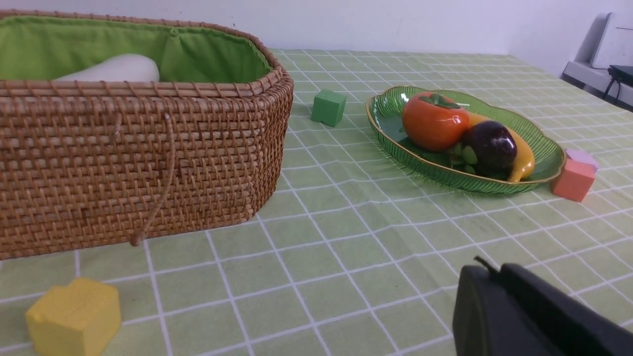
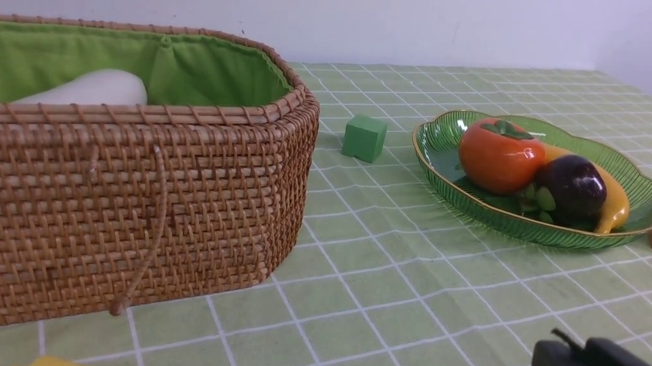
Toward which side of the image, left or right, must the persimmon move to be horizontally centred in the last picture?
left
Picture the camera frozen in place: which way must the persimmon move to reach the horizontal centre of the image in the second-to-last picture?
left
